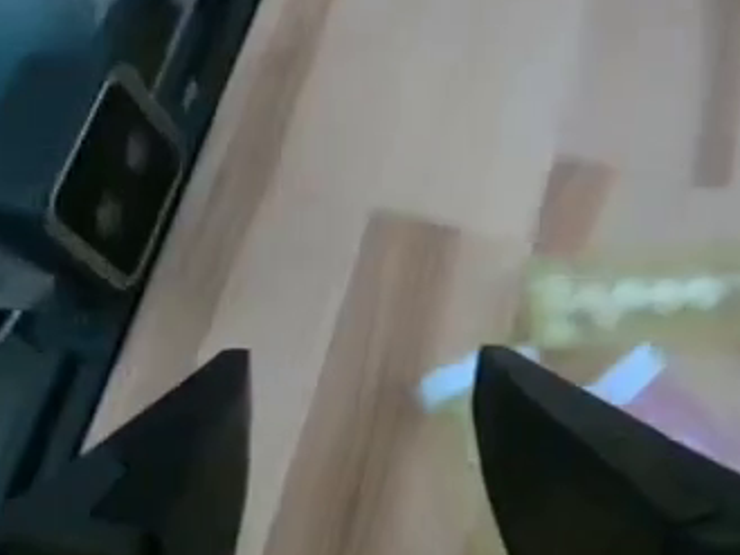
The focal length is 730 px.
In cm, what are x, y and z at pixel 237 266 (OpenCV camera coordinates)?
(-3.7, -0.3, 19.8)

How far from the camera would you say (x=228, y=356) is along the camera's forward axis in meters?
0.10

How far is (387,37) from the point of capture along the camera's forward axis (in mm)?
219

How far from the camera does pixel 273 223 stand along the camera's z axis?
0.20 meters

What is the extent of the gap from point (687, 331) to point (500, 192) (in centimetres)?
5.7

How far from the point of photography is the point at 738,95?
0.20m

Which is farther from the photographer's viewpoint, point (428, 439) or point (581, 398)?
point (428, 439)

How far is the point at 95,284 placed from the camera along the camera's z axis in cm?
17.3

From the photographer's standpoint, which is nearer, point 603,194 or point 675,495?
point 675,495

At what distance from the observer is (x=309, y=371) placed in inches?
7.34

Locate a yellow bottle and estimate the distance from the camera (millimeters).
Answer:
(684, 299), 184 millimeters

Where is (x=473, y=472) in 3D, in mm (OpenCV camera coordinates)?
(24, 46, 175)

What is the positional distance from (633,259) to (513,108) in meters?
0.05

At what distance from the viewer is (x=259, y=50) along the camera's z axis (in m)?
0.22

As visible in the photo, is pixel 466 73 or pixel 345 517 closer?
pixel 345 517

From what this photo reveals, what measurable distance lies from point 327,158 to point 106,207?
0.07 meters

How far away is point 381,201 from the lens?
0.20 meters

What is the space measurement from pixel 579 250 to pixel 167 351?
110 millimetres
